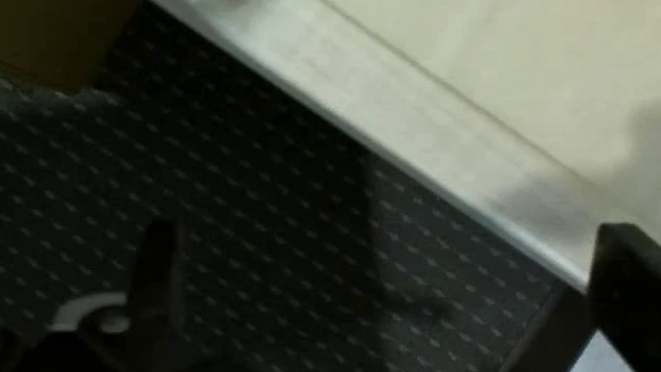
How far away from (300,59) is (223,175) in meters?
0.715

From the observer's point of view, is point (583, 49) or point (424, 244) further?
point (424, 244)

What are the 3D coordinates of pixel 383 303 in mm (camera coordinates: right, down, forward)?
(61, 138, 904)

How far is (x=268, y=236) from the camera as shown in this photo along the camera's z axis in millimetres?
874

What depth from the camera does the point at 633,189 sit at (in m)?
0.172

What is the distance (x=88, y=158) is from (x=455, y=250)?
44.1cm

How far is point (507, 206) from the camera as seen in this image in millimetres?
167

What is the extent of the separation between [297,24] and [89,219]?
73.6 centimetres

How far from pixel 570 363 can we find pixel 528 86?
0.738 metres

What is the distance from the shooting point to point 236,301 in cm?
87.3

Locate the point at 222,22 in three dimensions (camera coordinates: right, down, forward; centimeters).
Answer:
(-2.3, -3.4, 15.6)

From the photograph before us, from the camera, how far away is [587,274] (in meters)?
0.172

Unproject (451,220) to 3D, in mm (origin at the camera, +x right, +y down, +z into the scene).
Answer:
(142, 40, 916)

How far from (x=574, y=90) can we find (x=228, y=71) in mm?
718

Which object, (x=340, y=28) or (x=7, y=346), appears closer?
(x=7, y=346)

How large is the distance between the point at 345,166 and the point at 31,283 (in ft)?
1.264

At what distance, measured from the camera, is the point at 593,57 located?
168 mm

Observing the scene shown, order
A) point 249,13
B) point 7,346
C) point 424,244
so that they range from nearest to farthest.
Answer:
point 7,346 < point 249,13 < point 424,244

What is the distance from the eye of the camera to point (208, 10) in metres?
0.155

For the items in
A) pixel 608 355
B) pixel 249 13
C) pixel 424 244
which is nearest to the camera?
pixel 249 13

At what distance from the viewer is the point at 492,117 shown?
16.6 cm

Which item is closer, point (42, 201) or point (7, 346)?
point (7, 346)

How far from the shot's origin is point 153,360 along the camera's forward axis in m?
0.104
